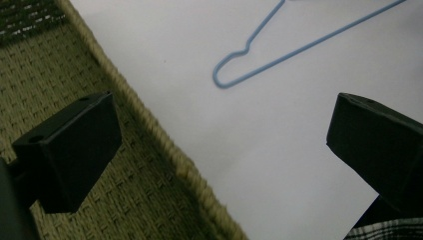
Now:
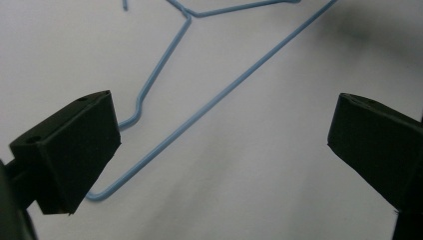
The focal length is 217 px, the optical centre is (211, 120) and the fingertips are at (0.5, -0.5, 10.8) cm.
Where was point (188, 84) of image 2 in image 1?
[280, 38]
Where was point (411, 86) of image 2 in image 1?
out of view
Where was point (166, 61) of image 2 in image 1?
[266, 22]
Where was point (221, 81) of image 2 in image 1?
[304, 40]
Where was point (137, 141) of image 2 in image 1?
[246, 63]
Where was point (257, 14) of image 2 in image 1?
[336, 2]
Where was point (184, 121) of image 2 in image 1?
[276, 58]
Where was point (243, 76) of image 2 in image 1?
[320, 40]
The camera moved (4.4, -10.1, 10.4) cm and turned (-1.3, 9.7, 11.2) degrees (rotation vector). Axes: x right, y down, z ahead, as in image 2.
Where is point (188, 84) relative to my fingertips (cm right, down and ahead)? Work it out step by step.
In image 1: (280, 38)
Lens distortion: small
With the camera's turn undone = (280, 38) rotated by (1.3, -9.7, -11.2) degrees = (225, 27)
Parallax in y = 27 - 84 = -57 px
Pixels from centre = 27 - 120 = -93 px
Depth = (focal length * move down - pixels from centre * move ahead) / parallax = (217 * (-10.1) - (-93) * 10.4) / (-57) = (-2191.7 - (-967.2)) / (-57) = -1224.5 / (-57) = 21.5 cm
Right of the camera = (x - centre x) * depth / focal length = (188 - 211) * 21.5 / 217 = -2.3 cm
Down from the camera = (y - centre y) * depth / focal length = (84 - 120) * 21.5 / 217 = -3.6 cm
From the fingertips = (right, down, depth) - fingertips = (-2.3, -3.6, 21.5) - (0.5, -0.5, 10.8) = (-2.8, -3.1, 10.7) cm
Between the fingers? no
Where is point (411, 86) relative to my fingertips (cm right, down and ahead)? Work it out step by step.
In image 1: out of view, so can't triangulate
Estimated depth ~ 23.9 cm
Right of the camera ~ 22.2 cm
Down from the camera ~ -3.7 cm
From the fingertips = (right, down, depth) - fingertips = (22.2, -3.7, 23.9) - (0.5, -0.5, 10.8) = (21.7, -3.2, 13.1) cm
Between the fingers? no
